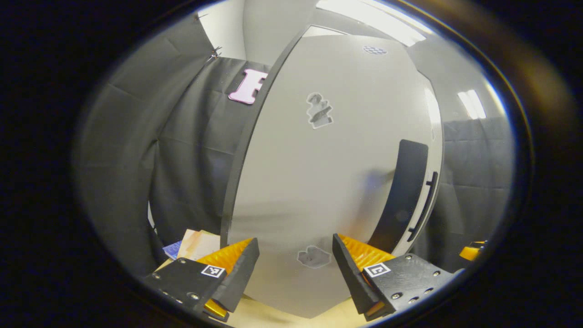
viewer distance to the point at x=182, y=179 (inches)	26.8
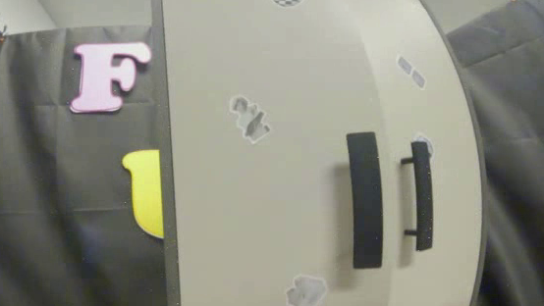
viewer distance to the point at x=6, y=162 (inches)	29.8
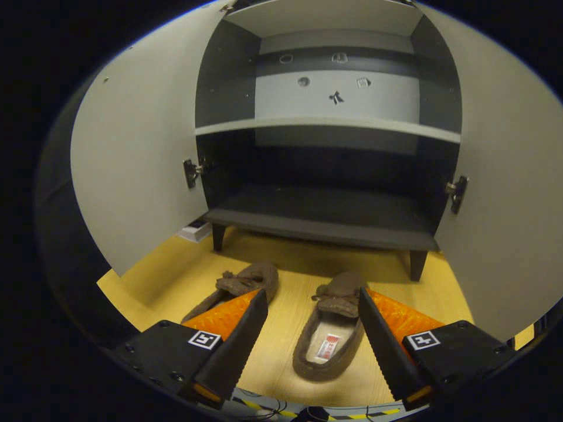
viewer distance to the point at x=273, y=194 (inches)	18.4
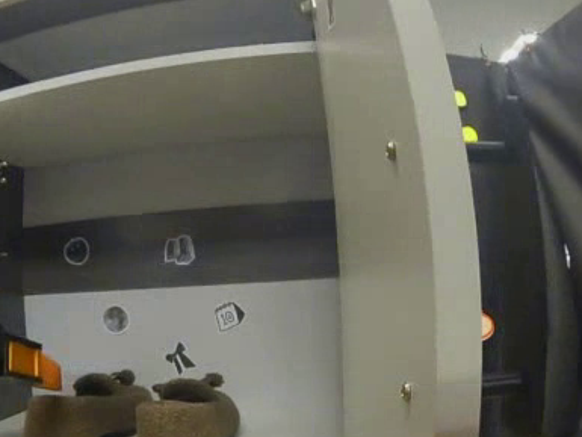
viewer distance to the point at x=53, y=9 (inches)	21.7
